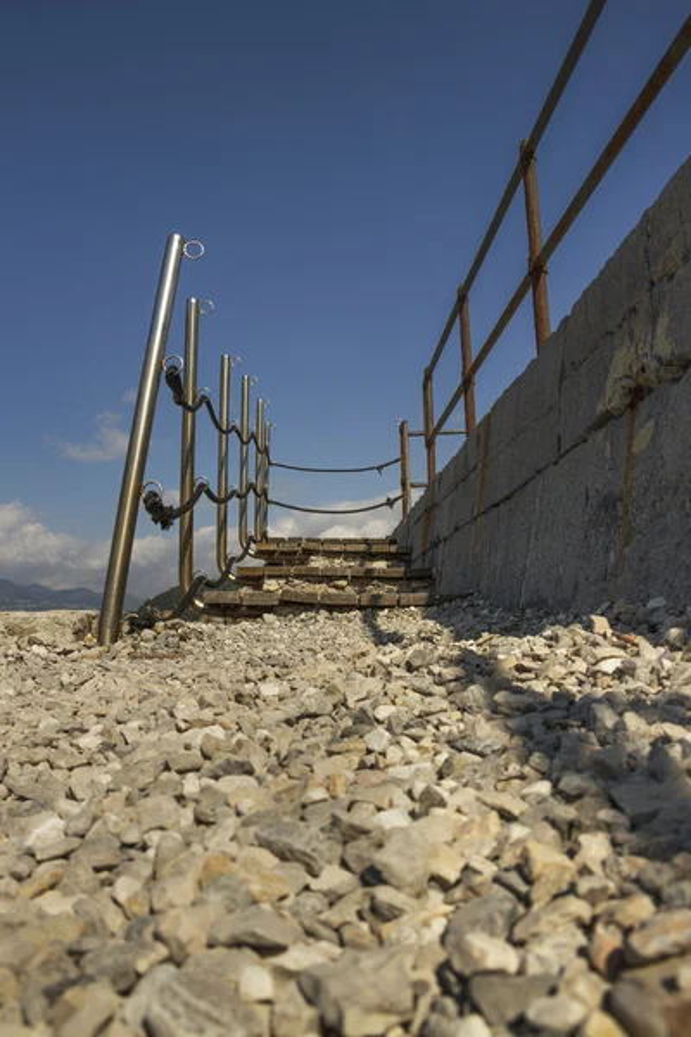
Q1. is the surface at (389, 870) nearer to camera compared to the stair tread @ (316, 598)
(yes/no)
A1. yes

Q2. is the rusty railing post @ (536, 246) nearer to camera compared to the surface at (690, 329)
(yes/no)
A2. no

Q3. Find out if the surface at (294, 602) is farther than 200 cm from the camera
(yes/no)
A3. yes

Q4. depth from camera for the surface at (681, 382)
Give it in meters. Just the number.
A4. 2.665

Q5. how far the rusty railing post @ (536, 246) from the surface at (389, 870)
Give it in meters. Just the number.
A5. 2.785

